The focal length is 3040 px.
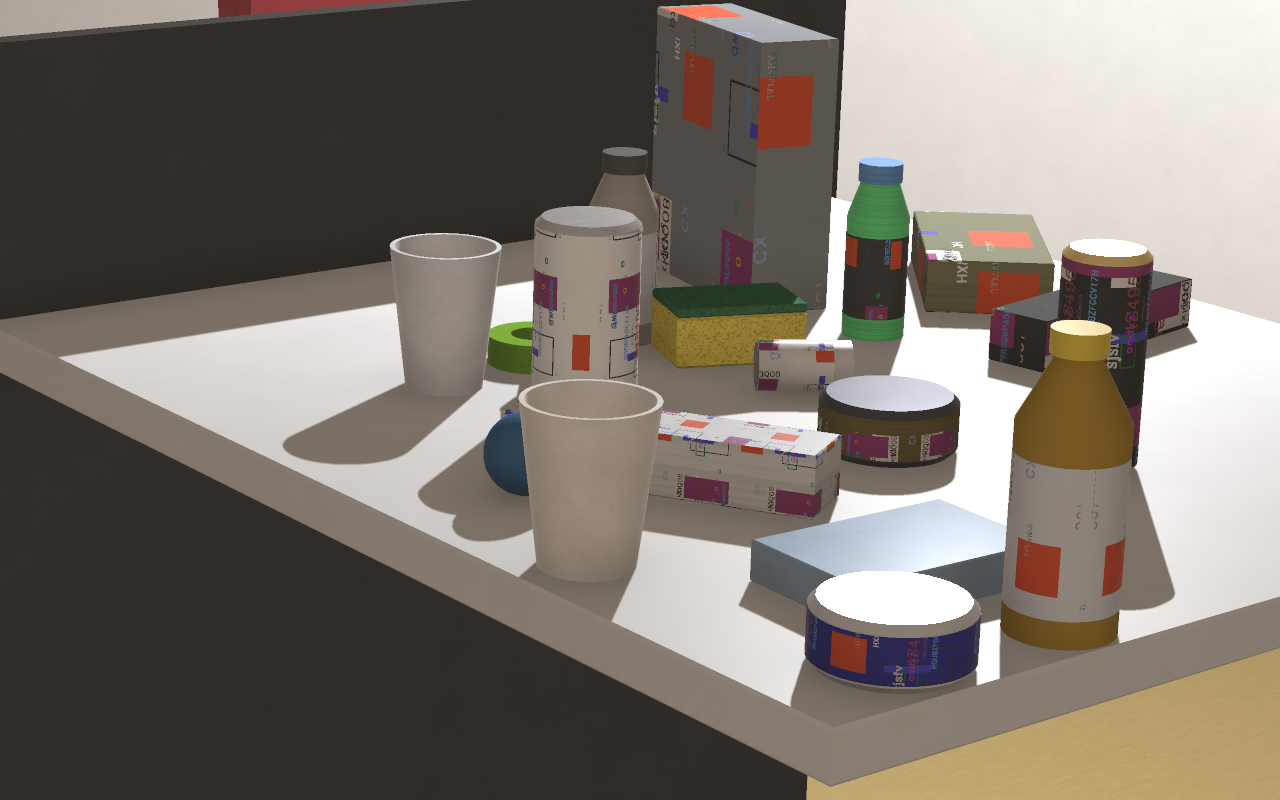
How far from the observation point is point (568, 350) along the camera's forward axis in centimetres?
185.8

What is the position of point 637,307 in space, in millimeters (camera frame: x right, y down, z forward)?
(-2, -57, 1873)

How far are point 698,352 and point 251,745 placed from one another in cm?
52.3

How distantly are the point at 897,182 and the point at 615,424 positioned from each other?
1.803 ft

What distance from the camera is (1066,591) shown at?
59.41 inches

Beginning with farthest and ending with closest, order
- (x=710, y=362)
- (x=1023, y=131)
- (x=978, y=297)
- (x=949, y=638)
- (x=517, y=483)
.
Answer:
(x=1023, y=131) > (x=978, y=297) > (x=710, y=362) > (x=517, y=483) > (x=949, y=638)

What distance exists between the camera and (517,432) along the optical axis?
67.06 inches

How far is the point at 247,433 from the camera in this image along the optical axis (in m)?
1.826

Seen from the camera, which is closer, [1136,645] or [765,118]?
[1136,645]

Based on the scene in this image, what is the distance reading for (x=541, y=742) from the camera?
245.9 centimetres

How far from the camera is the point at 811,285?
214.3cm

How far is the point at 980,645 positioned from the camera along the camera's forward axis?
1.521 metres

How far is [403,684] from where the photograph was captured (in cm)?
235.4

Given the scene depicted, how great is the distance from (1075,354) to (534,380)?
18.98 inches

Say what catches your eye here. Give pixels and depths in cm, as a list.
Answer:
- can (586,295): 184.7 cm
- cup (589,474): 156.8 cm

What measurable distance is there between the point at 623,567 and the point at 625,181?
0.477m

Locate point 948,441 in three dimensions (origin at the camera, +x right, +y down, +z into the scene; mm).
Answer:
(183, 25, 1808)

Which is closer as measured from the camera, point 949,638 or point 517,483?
point 949,638
